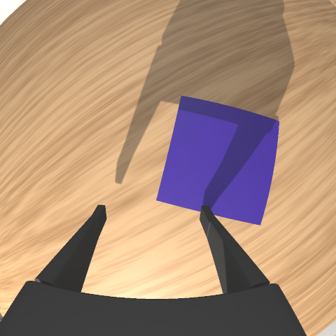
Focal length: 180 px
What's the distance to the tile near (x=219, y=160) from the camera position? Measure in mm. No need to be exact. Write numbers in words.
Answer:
one hundred seventy-two millimetres
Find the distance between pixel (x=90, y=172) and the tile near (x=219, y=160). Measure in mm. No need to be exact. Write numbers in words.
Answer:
one hundred thirty-six millimetres
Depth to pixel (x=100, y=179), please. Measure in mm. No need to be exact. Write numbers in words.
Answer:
one hundred eighty-seven millimetres
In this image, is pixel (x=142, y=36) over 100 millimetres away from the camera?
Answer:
yes
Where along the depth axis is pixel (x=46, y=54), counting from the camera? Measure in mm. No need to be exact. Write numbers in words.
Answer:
two hundred eleven millimetres
